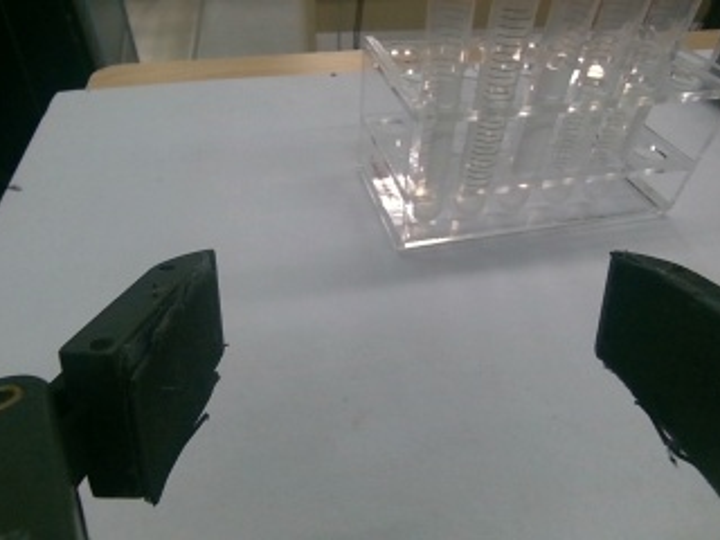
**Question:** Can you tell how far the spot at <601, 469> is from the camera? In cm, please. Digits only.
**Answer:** 16

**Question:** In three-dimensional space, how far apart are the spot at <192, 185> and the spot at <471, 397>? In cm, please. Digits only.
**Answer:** 19

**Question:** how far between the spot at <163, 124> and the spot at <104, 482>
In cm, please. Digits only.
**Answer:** 29

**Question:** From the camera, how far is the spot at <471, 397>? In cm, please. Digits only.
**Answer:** 18

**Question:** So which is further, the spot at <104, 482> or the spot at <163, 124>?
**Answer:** spot at <163, 124>

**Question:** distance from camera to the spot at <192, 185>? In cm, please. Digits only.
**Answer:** 27

